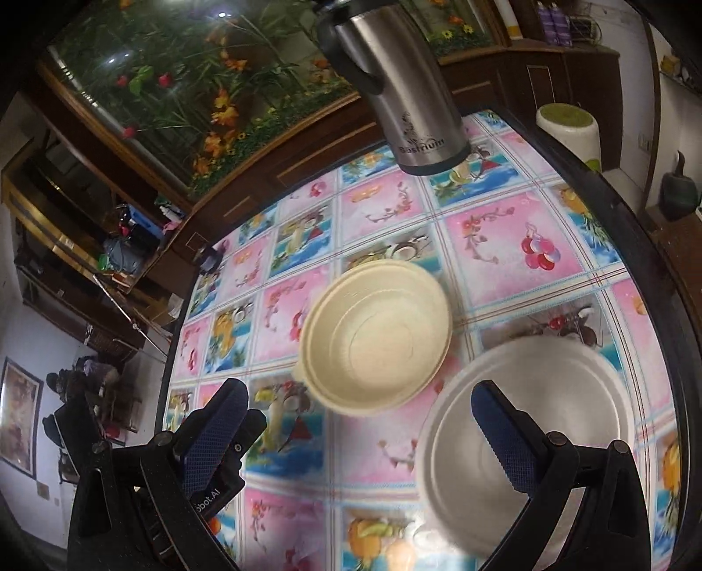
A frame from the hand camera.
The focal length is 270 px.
Input: Please report the distance between the lens and the white bowl @ 460,468.
Output: 160 millimetres
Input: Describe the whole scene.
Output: Two empty, round, shallow containers sit on a table with a patterned cover of fruit and beach pictures, and a tall metal flask stands behind them. Beyond the table there is a planted display with flowers and greenery, along with wooden furniture. Two gripper fingers reach in from the bottom of the view.
Input: Give an estimate of the distance between the white bowl @ 460,468 and the cream bowl @ 377,343.
Output: 148 millimetres
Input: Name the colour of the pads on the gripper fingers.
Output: Dark blue
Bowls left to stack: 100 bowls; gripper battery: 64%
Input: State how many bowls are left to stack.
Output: There are 100 bowls left to stack.
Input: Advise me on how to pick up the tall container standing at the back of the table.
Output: Grip it firmly by its handle and keep it upright in case there is liquid inside.
Input: Check whether the distance from the camera to the point at 497,515 is below 300 millimetres. Return a boolean.
Output: True
Input: Work out which of the point at 324,205 and the cream bowl @ 377,343 is closer to the camera.
Output: The cream bowl @ 377,343
